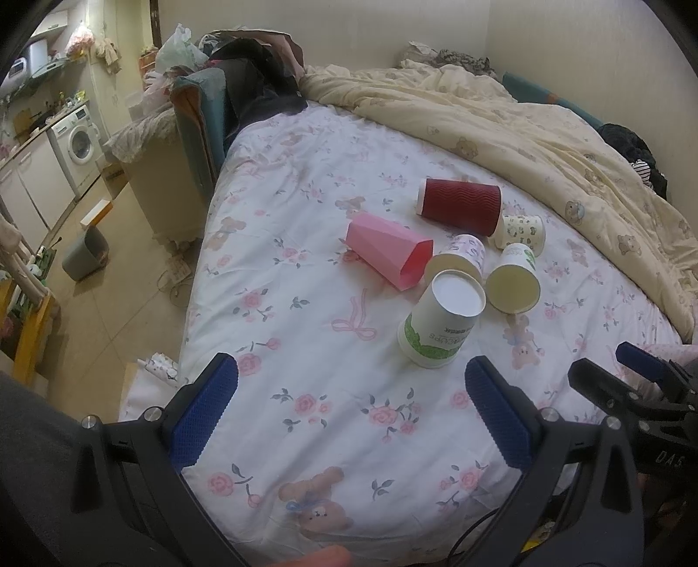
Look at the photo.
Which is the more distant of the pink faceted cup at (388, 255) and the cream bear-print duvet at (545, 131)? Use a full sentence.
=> Seen from the camera, of the pink faceted cup at (388, 255) and the cream bear-print duvet at (545, 131) the further one is the cream bear-print duvet.
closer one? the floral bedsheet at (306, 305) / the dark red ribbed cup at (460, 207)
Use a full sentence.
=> In this photo, of the floral bedsheet at (306, 305) and the dark red ribbed cup at (460, 207), the one closer to the camera is the floral bedsheet.
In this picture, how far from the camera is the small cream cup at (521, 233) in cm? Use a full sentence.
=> Along the camera's viewing axis, the small cream cup at (521, 233) is 33.8 cm out.
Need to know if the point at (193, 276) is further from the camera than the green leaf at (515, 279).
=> yes
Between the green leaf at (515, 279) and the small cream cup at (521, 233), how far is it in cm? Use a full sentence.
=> The Euclidean distance from the small cream cup at (521, 233) to the green leaf at (515, 279) measures 11.7 cm.
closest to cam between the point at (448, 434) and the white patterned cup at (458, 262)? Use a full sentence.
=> For the point at (448, 434) versus the white patterned cup at (458, 262), closer to the camera is the point at (448, 434).
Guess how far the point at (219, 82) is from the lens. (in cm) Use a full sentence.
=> The camera sees the point at (219, 82) at a depth of 41.9 cm.
